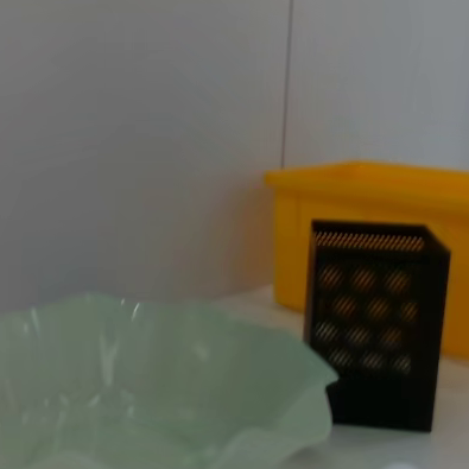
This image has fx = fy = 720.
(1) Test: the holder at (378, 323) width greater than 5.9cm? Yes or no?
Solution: Yes.
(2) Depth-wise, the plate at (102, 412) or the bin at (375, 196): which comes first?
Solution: The plate.
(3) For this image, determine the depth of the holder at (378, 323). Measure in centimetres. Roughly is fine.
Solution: About 41cm.
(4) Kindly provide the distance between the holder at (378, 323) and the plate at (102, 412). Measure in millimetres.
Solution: About 167mm.
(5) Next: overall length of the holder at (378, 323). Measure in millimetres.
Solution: About 127mm.
